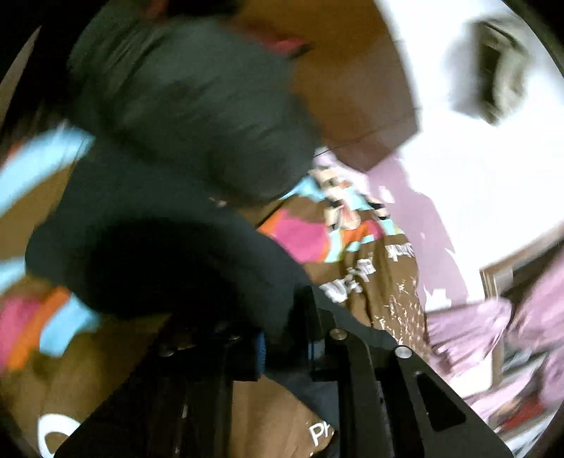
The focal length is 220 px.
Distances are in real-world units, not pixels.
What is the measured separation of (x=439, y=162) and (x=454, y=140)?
18.4 centimetres

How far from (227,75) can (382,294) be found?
0.62 m

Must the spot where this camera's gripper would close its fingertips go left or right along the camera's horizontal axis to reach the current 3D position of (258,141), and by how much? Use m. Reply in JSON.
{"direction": "left", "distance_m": 0.024}

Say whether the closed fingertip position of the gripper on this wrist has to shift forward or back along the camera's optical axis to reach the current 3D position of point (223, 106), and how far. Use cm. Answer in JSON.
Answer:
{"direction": "forward", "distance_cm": 2.6}

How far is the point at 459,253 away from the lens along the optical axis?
2.968 ft

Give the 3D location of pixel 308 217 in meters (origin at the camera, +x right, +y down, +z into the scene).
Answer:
(0.050, -0.041, 0.436)

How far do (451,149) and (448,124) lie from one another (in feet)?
0.54

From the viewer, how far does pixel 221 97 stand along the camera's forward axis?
15.1 cm

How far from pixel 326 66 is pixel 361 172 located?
806 mm

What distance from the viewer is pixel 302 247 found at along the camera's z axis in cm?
39.3

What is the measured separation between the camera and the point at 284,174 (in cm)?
30.4

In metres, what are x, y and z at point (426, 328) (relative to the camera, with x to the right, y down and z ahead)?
(0.822, 0.522, 0.962)

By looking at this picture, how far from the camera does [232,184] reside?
22.1 centimetres

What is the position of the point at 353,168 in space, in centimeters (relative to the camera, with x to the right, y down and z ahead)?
(37.5, -37.3, 108.5)

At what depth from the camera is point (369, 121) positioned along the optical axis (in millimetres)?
743

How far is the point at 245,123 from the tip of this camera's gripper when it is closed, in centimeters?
15.1

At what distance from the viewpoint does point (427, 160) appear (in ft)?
3.27

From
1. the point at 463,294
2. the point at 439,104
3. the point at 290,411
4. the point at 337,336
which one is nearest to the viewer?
the point at 337,336

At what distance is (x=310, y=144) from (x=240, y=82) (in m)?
0.27

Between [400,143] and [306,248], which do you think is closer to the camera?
[306,248]

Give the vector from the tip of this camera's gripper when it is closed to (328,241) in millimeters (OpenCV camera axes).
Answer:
(104, -25, 358)

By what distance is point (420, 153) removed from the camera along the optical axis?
1.02 meters

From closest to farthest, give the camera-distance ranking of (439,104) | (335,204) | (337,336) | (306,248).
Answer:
(337,336), (306,248), (335,204), (439,104)

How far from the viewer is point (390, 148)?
1044 millimetres

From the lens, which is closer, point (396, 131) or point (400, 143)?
point (396, 131)

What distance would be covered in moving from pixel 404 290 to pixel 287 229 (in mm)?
662

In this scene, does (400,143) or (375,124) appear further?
(400,143)
